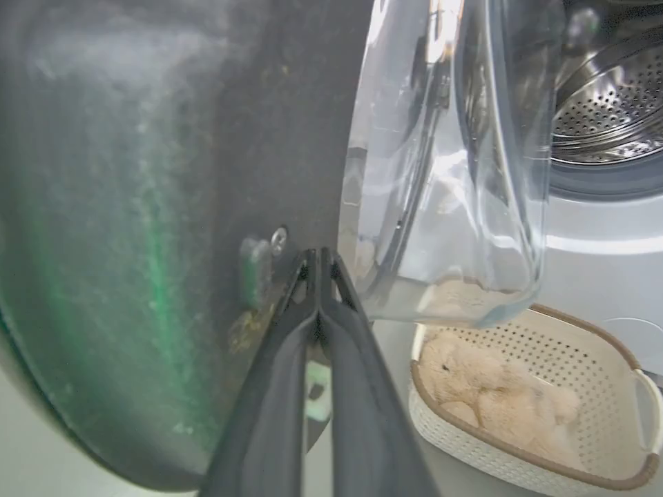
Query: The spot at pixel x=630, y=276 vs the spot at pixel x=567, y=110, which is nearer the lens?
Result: The spot at pixel x=630, y=276
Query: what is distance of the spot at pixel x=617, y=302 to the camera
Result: About 52.5 cm
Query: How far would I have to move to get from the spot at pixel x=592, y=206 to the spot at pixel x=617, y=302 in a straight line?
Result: About 17.5 cm
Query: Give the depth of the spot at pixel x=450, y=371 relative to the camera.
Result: About 50.3 cm
